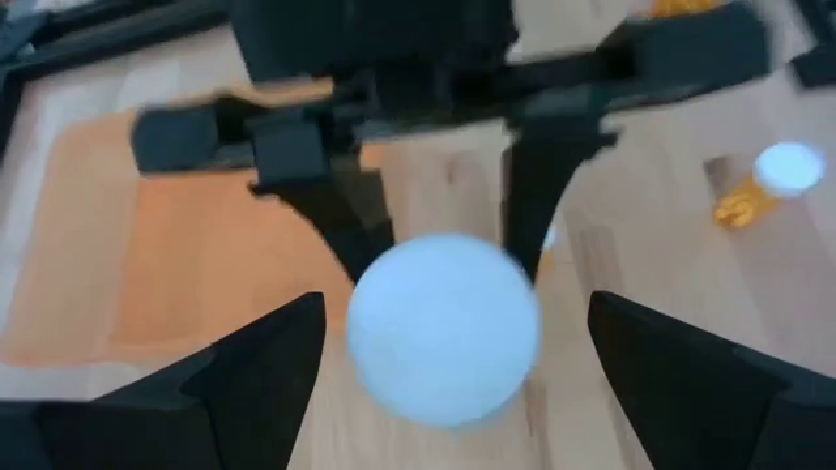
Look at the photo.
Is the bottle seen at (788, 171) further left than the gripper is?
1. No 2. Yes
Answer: 1
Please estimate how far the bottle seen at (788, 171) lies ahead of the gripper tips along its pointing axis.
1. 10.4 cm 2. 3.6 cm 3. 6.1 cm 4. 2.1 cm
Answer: 1
